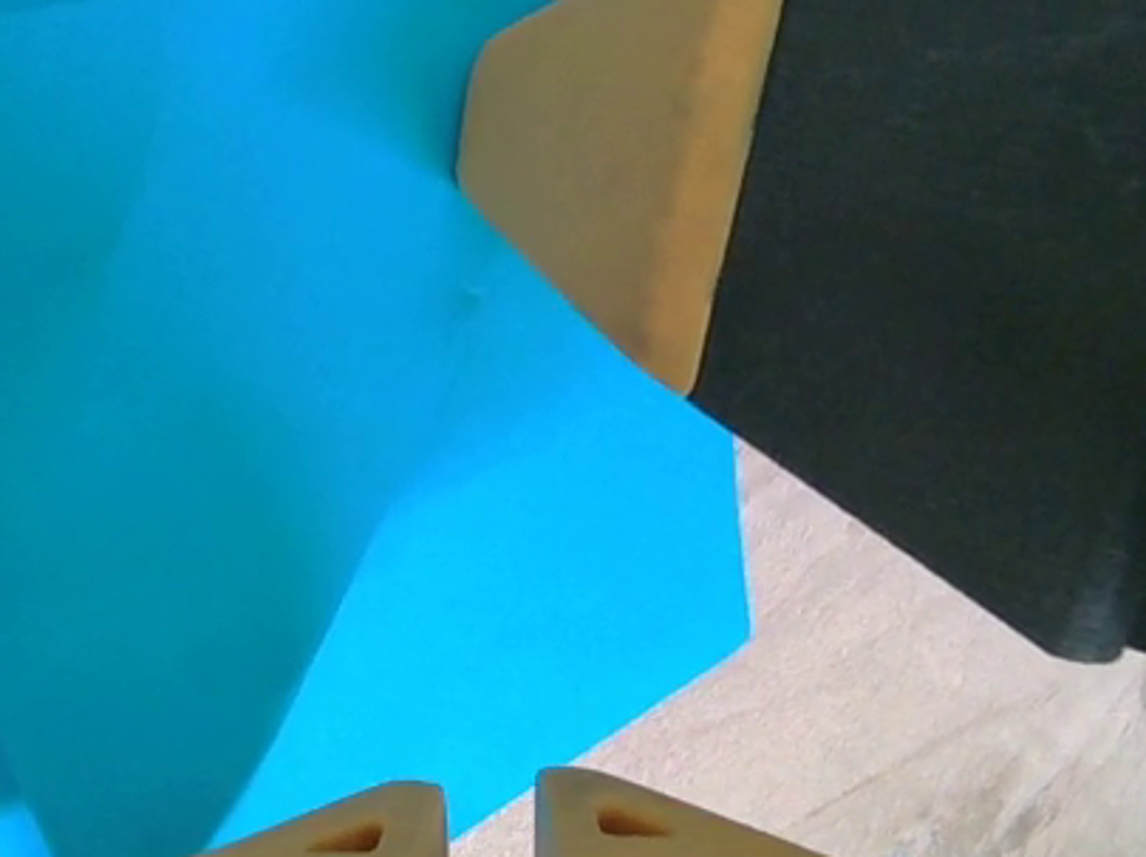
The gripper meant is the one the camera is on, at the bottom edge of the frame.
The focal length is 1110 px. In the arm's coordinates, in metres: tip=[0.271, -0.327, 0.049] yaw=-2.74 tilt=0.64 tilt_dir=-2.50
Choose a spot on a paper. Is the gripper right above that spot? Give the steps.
Paper: at (202, 312)
Where the gripper would land: (311, 664)
Gap right in the picture ≈ -0.009 m
Gap up in the picture ≈ 0.040 m
Picture right, in the arm's axes = (cos(yaw), sin(yaw)) = (cos(-2.74), sin(-2.74)) = (-0.920, -0.391)
Picture up, in the arm's axes = (-sin(yaw), cos(yaw)) = (0.391, -0.920)
Move = gap right × picture right + gap up × picture up = -0.009 × (-0.920, -0.391) + 0.040 × (0.391, -0.920) = (0.024, -0.033) m
Target = tip + move = (0.271, -0.327) + (0.024, -0.033) = (0.295, -0.360) m
Length of the move = √(0.024² + (-0.033)²) = 0.041 m
Lined up (within 0.02 m)? 0.041 ≥ 0.02, so no
